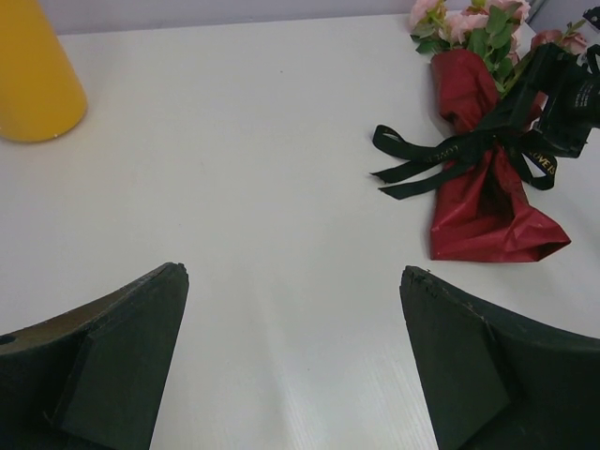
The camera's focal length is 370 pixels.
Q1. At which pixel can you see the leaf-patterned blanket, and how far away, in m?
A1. not in view

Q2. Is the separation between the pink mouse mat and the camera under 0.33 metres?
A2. not in the image

